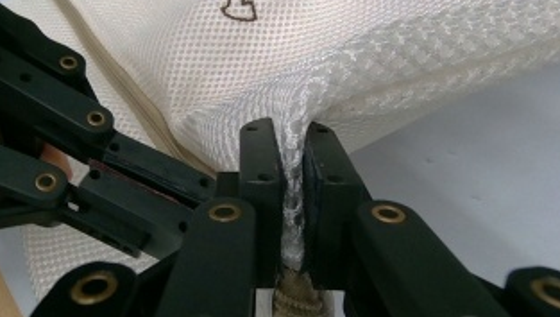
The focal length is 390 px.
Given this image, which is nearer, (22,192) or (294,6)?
(22,192)

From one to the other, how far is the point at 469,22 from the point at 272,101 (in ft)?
0.20

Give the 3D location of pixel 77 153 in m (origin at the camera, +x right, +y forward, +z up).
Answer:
(-0.060, 0.112, 0.002)

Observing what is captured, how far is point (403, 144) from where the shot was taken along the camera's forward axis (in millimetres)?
180

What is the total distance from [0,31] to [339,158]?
0.354ft

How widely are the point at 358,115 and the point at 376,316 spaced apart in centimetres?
6.6

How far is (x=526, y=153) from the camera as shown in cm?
16.6

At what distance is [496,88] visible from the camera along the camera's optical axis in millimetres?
178

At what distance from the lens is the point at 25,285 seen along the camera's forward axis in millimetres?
216

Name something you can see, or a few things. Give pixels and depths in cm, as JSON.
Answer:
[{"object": "tan zipper", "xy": [106, 74], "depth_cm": 24.3}]

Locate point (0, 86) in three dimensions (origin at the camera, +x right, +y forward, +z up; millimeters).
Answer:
(-80, 104, 20)

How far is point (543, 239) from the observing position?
154 mm

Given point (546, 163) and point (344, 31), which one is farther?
point (344, 31)

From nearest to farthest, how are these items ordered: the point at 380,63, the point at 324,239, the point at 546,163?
the point at 324,239 < the point at 380,63 < the point at 546,163

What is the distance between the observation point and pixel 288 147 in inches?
3.83

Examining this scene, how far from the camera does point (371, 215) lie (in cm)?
7.0

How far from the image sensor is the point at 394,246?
0.206ft

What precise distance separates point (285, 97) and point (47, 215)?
0.232ft
